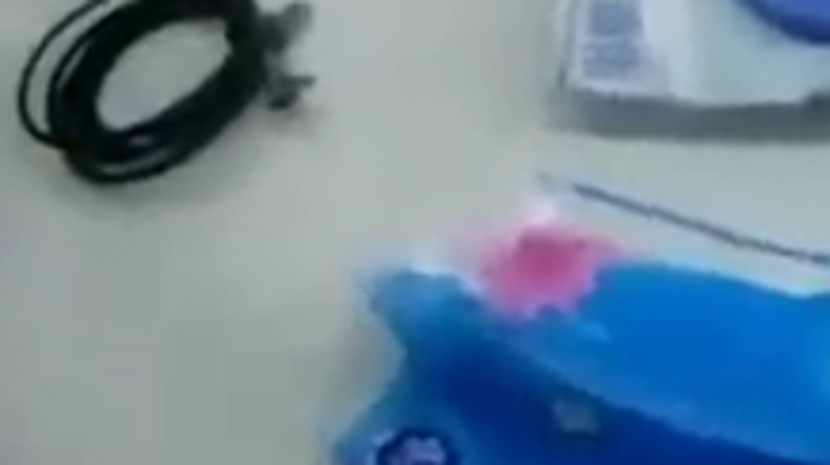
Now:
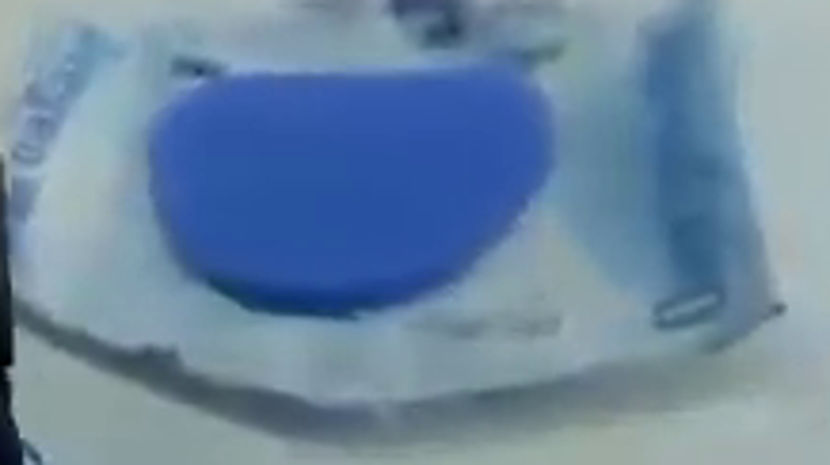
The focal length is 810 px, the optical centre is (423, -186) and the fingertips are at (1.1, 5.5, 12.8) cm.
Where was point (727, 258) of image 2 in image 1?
out of view
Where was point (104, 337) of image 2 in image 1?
[765, 100]
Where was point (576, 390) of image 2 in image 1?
out of view
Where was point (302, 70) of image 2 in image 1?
out of view
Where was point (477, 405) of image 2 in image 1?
out of view
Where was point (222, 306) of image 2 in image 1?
out of view
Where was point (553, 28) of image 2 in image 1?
out of view
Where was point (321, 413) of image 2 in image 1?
out of view
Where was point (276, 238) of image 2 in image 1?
out of view
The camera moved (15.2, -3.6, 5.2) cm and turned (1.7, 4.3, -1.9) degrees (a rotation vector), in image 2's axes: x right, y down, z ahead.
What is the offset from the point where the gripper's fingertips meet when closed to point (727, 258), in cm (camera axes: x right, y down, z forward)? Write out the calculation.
In image 1: out of view, so can't triangulate
Depth by eye ≈ 12.9 cm
Right of the camera ≈ 5.8 cm
Down from the camera ≈ 8.4 cm
From the fingertips = (right, down, depth) - fingertips = (5.8, 8.4, 12.9) - (1.1, 5.5, 12.8) = (4.7, 2.9, 0.1) cm
Between the fingers? no
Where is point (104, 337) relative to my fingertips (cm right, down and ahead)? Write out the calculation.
In image 1: (765, 100)
Lens distortion: too large to triangulate
Depth by eye ≈ 15.3 cm
Right of the camera ≈ -7.6 cm
Down from the camera ≈ 12.5 cm
From the fingertips = (right, down, depth) - fingertips = (-7.6, 12.5, 15.3) - (1.1, 5.5, 12.8) = (-8.7, 7.0, 2.5) cm
Between the fingers? no
